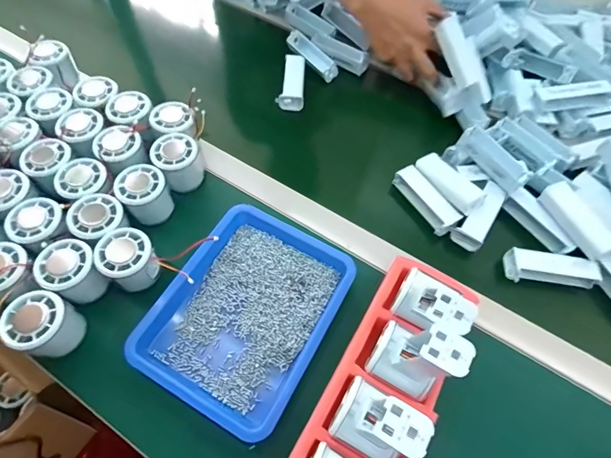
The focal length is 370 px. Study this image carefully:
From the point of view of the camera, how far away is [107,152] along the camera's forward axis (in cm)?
46.7

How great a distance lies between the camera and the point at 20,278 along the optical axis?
38.8cm

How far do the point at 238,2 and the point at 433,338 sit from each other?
0.739m

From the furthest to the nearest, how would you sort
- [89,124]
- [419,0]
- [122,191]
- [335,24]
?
[335,24] → [419,0] → [89,124] → [122,191]

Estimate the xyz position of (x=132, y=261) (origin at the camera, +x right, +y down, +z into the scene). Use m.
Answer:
(-0.182, 0.034, 0.393)

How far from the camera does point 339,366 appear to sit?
0.368m

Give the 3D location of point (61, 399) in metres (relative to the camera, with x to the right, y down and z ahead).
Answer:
(-0.311, 0.216, 0.476)

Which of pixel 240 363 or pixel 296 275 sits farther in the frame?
pixel 296 275

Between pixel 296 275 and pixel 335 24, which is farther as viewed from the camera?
pixel 335 24

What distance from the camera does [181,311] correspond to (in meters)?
0.424

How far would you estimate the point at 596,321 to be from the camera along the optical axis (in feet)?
1.571

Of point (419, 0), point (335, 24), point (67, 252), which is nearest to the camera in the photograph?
point (67, 252)

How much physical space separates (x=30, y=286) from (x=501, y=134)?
638mm

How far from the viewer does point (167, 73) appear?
1.161 metres

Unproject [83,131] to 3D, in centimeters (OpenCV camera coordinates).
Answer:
(-28.3, -12.4, 47.8)

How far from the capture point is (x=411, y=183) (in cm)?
51.1

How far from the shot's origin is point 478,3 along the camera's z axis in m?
0.608

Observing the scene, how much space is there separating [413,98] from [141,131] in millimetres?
451

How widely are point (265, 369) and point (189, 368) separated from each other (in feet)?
0.262

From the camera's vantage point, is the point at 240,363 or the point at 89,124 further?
the point at 89,124

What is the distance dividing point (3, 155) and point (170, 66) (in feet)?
2.633

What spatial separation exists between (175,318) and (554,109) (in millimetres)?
617

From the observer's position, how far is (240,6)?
2.420 ft
